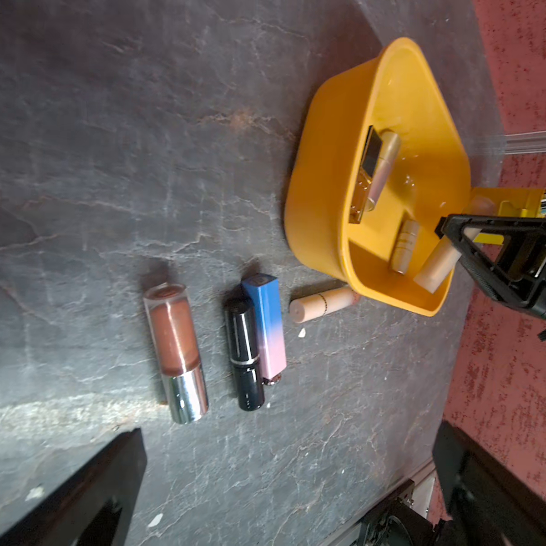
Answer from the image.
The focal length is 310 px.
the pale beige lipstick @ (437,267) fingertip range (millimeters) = 249
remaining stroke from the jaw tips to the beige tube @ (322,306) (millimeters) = 159
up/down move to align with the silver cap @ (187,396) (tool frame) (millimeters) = down 51
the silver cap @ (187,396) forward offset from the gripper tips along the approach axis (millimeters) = 63
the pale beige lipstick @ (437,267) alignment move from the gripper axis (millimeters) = right 142, down 42
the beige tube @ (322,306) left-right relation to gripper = right
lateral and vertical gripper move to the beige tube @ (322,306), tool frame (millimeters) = right 28, down 56
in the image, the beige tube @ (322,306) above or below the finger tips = above
